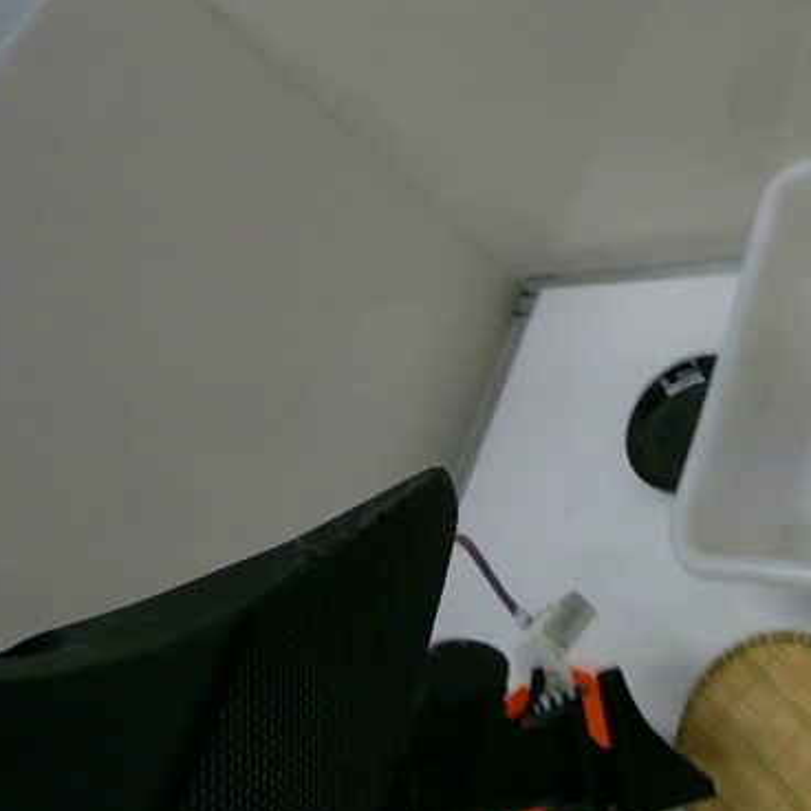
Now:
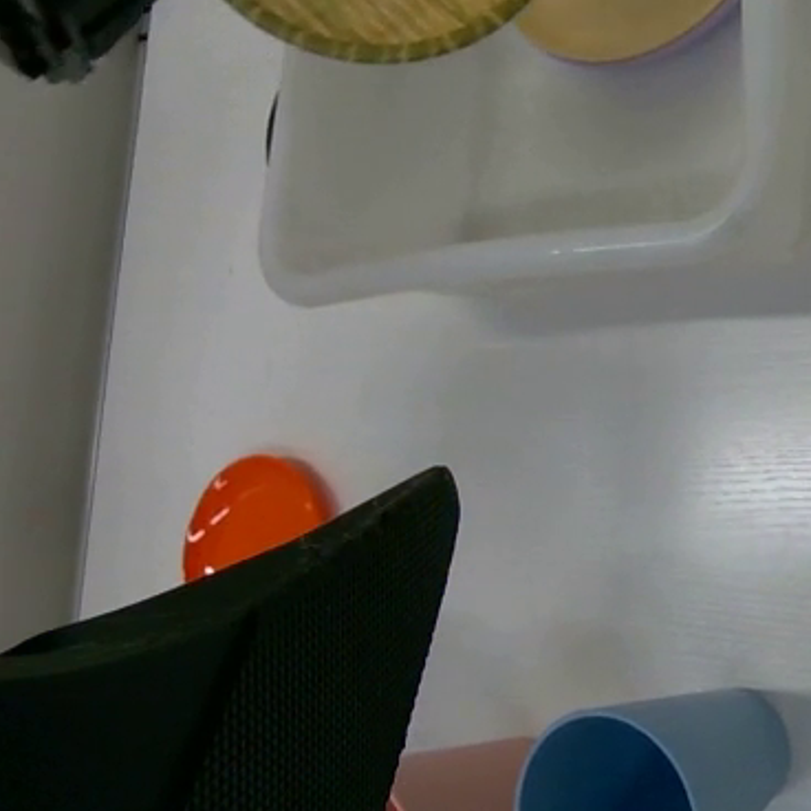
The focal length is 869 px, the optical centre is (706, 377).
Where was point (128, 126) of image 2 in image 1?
[488, 373]
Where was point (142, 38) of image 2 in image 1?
[519, 316]
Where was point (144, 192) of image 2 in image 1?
[500, 430]
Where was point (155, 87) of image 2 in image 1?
[527, 353]
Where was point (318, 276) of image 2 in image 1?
[719, 560]
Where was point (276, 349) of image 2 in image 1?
[597, 584]
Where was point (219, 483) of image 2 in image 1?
hidden
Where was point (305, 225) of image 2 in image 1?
[701, 515]
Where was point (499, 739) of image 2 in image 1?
out of view
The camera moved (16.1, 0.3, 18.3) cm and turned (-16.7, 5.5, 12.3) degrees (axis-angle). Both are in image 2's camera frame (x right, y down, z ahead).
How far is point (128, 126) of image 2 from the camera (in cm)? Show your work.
Match in image 1: (488, 373)
Lens distortion: too large to triangulate
Depth ≈ 83.5 cm
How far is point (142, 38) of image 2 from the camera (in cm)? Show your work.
Match in image 1: (519, 316)
Lens distortion: too large to triangulate
Depth ≈ 83.0 cm
